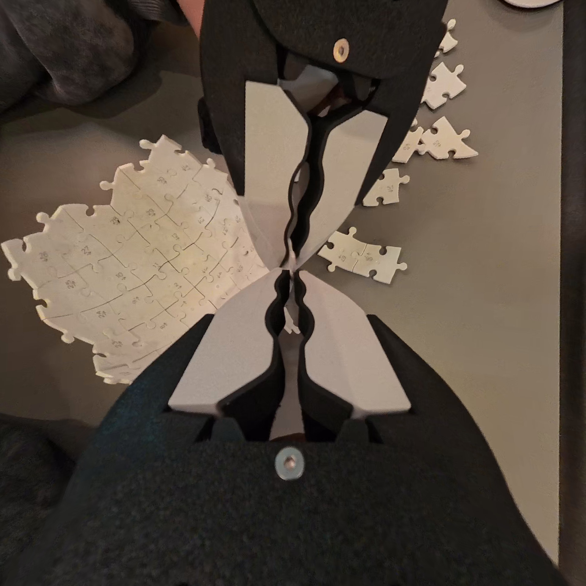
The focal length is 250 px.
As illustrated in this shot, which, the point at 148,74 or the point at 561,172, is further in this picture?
the point at 148,74

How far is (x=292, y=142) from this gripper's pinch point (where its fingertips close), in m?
0.066

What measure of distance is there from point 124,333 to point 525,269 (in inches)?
10.80

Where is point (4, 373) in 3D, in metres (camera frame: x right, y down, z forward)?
(-0.266, 0.075, 0.227)

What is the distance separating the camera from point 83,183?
0.235 m

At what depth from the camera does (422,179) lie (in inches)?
7.48

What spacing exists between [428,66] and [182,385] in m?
0.149

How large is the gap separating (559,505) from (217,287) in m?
0.273

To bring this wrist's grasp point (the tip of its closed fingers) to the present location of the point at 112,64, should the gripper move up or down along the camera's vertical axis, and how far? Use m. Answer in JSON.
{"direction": "up", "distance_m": 0.184}

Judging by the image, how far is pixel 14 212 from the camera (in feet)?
0.801

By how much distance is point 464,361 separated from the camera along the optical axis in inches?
6.83

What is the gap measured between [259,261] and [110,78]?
0.220 m

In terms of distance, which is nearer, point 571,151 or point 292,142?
point 292,142

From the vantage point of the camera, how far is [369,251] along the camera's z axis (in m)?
0.189

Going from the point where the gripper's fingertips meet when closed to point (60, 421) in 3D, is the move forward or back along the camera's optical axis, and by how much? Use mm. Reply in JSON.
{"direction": "forward", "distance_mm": 71}

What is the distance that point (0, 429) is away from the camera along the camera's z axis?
207 millimetres

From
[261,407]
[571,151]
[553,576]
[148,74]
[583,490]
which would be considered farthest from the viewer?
[148,74]

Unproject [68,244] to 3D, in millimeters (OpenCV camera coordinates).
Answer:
(-129, -28, 141)

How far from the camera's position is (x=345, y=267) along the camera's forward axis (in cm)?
19.1

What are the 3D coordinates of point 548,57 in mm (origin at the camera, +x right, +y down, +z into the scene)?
(192, -177, 185)

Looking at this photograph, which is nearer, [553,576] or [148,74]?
[553,576]

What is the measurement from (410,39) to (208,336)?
0.424ft

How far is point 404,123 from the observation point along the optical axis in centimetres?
11.2

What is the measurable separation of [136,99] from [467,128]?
0.294 meters

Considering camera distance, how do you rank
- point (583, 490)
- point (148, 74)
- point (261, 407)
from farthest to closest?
point (148, 74), point (583, 490), point (261, 407)

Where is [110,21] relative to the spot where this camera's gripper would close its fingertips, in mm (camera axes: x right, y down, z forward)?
(-139, -197, 45)

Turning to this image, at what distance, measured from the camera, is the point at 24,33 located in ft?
0.571
